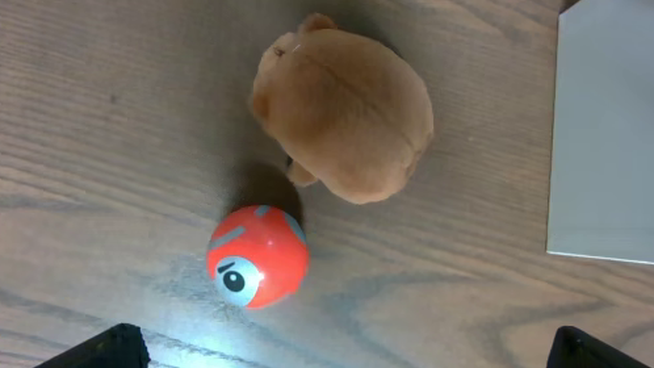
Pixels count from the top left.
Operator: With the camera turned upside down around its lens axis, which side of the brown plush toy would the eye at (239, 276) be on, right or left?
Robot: right
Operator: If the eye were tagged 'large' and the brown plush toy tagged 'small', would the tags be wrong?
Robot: yes
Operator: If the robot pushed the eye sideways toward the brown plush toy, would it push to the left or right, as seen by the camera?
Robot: right
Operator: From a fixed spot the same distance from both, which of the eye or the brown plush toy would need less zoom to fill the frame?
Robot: the brown plush toy
